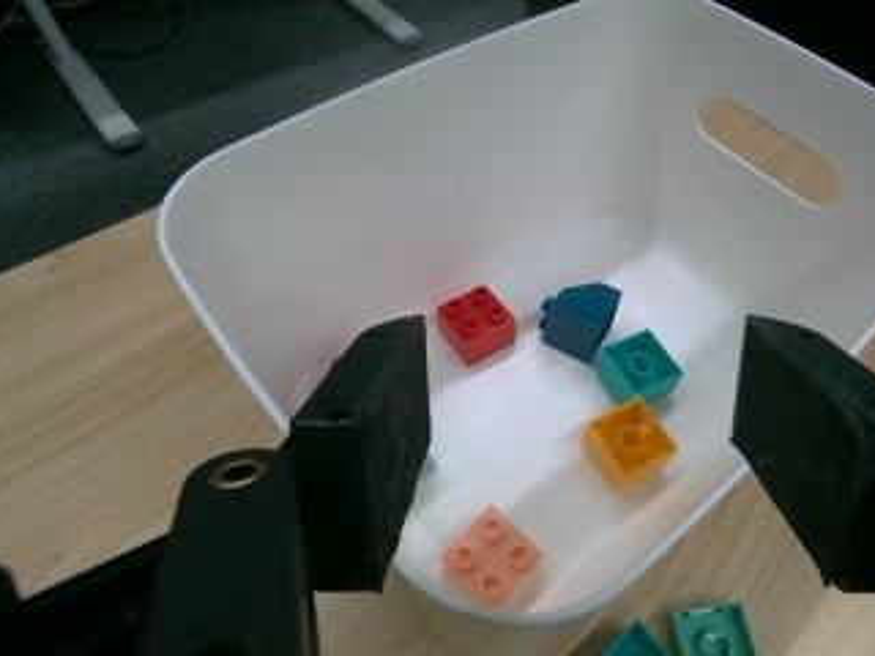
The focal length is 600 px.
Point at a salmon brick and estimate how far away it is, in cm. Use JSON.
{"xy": [493, 556], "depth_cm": 24.8}
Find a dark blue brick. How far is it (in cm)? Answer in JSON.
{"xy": [581, 318], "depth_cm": 30.4}
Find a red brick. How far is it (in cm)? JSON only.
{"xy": [477, 323], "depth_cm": 30.6}
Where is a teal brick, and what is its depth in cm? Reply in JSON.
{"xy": [638, 364], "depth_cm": 30.9}
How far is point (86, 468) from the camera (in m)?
0.276
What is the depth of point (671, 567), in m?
0.274
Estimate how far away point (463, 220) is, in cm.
30.6
